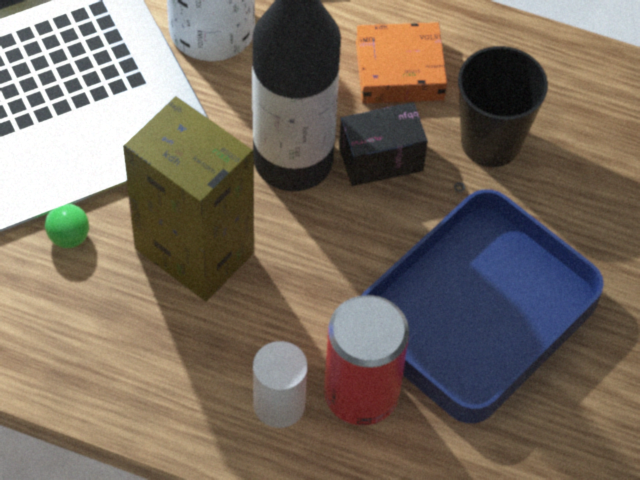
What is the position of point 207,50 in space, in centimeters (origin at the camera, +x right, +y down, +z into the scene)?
(-10.8, -18.3, 170.1)

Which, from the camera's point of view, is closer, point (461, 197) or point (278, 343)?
point (278, 343)

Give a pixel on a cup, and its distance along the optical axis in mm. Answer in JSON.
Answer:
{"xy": [498, 94], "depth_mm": 1666}

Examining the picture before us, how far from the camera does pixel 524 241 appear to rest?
5.330ft

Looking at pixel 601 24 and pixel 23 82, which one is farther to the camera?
pixel 601 24

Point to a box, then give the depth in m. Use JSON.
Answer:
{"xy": [190, 197], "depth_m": 1.446}

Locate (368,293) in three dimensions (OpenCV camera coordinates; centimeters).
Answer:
(4.3, 4.7, 156.1)

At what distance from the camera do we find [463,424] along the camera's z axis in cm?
153.2

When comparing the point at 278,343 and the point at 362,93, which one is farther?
the point at 362,93

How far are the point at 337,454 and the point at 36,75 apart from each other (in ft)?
1.577

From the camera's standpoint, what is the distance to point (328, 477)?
150.3 cm

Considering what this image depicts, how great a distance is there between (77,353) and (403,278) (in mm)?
300

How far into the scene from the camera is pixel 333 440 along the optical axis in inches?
59.87

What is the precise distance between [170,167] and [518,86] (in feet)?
1.224

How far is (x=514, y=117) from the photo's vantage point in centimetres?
158.0

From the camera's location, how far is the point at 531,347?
1569 mm

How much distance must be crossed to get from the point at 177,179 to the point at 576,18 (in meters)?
1.338

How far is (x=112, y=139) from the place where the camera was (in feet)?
5.440

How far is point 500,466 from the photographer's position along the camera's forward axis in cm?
151.3
